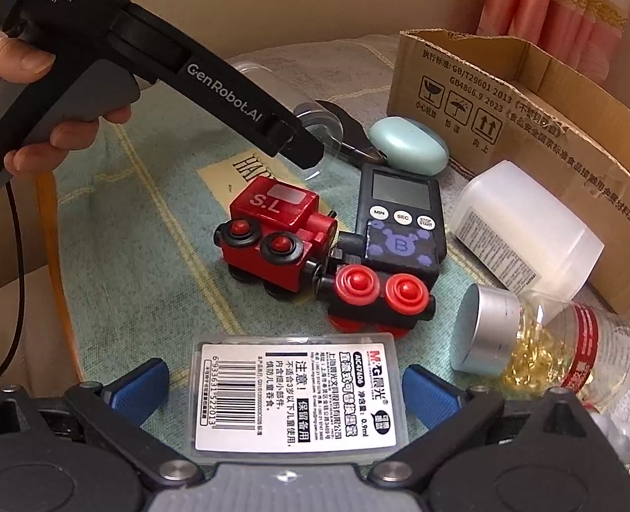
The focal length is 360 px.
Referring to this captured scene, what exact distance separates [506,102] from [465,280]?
0.382 feet

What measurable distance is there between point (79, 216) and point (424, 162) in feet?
0.736

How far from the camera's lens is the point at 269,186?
6.89 inches

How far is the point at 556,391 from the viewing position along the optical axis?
78mm

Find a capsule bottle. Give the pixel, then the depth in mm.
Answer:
(544, 341), 127 mm

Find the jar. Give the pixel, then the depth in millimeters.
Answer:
[321,123], 204 millimeters

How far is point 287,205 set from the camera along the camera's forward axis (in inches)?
6.51

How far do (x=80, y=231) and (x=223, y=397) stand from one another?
0.452 feet

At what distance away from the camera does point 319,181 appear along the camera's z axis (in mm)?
230

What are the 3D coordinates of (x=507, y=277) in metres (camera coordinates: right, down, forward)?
(0.106, 0.010, 0.180)

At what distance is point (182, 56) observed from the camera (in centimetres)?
10.7

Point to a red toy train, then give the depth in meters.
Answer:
(280, 233), 0.153 meters

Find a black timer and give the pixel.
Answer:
[400,211]

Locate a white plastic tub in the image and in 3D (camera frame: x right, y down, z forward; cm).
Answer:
(525, 233), at (11.0, -1.3, 16.8)

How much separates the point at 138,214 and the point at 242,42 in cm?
27.3

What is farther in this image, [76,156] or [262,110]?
[76,156]

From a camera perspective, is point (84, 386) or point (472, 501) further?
point (84, 386)

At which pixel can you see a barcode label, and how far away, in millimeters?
(294,395), 136 millimeters

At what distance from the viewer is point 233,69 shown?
11.5cm

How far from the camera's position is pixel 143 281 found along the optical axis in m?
0.171

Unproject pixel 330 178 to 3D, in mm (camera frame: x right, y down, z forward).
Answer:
(10, -50, 233)

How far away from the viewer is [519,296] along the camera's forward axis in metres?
0.143

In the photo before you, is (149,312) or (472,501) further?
(149,312)
